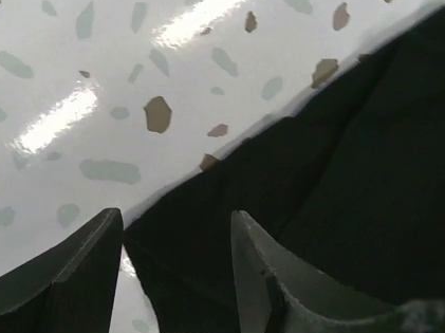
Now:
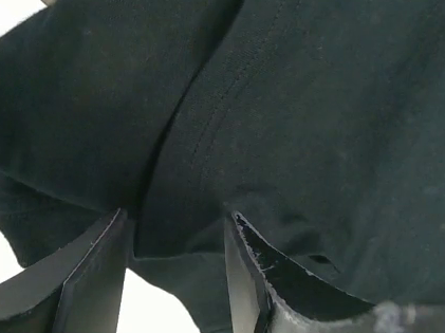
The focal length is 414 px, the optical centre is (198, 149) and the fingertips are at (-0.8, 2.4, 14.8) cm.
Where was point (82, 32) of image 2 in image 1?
[225, 188]
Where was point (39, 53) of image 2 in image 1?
[199, 198]
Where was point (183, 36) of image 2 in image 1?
[283, 193]
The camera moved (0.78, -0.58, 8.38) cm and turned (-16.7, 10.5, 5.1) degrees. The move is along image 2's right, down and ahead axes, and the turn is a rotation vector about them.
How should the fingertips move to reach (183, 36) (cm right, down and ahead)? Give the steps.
Same point in image 1: (283, 193)
Lens distortion: small
Without the rotation = (283, 193) rotated by (16.7, -10.5, -5.1) degrees = (204, 67)
Shift in y = 67 - 36 = 31 px
Pixels from centre = 67 - 149 = -82 px
Depth = (focal length * move down - pixels from centre * move ahead) / shift = (414 * (-0.58) - (-82) * 8.38) / 31 = (-240.12 - (-687.16)) / 31 = 447.04 / 31 = 14.4 cm
Right of the camera = (x - centre x) * depth / focal length = (183 - 198) * 14.4 / 414 = -0.5 cm
Down from the camera = (y - centre y) * depth / focal length = (36 - 149) * 14.4 / 414 = -3.9 cm
Offset = (right, down, depth) - fingertips = (-0.5, -3.9, 14.4) - (-0.8, 2.4, 14.8) = (0.3, -6.3, -0.4) cm
Between the fingers? no
